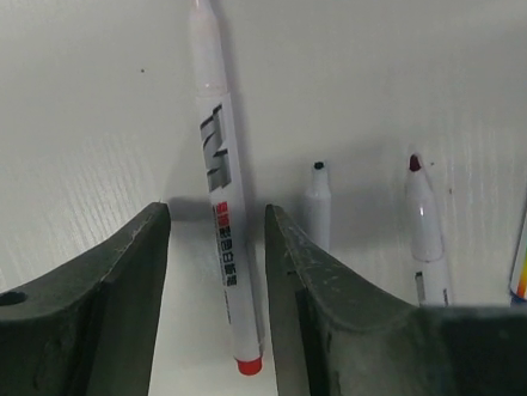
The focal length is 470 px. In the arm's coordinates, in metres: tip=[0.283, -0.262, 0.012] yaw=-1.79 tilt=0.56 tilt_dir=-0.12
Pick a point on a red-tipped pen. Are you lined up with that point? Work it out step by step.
Red-tipped pen: at (216, 154)
Where the gripper would land: (239, 216)
Error right in the image ≈ -0.006 m
Error up in the image ≈ 0.022 m
Image right, in the arm's axes = (cos(yaw), sin(yaw)) = (cos(-1.79), sin(-1.79)) = (-0.217, -0.976)
Image up, in the arm's axes = (-sin(yaw), cos(yaw)) = (0.976, -0.217)
Move = error right · image right + error up · image up = -0.006 · (-0.217, -0.976) + 0.022 · (0.976, -0.217) = (0.023, 0.001) m
New position = tip + move = (0.283, -0.262) + (0.023, 0.001) = (0.306, -0.261) m
Length of the move = √(0.023² + 0.001²) = 0.023 m
Lined up (within 0.02 m)? 0.023 ≥ 0.02, so no
